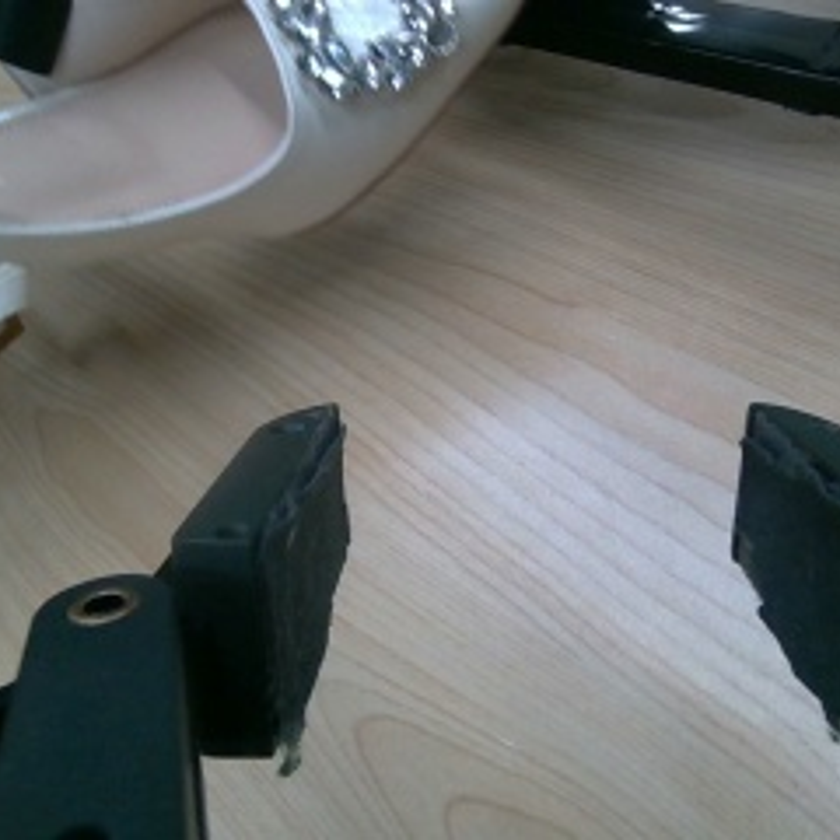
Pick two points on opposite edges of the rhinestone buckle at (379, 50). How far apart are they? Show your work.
True span ~ 4.0 cm
Edge pixels: (295, 50), (453, 50)
Span in the image = 453 - 295 = 158 px
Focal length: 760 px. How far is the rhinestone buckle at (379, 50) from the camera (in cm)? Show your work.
Depth = focal length * true span / span in the image = 760 * 4.0 / 158 = 19.2 cm
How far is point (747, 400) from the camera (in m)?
0.201
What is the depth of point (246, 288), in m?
0.277
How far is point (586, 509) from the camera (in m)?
0.198
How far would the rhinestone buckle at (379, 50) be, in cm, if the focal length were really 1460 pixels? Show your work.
Depth = focal length * true span / span in the image = 1460 * 4.0 / 158 = 37.0 cm
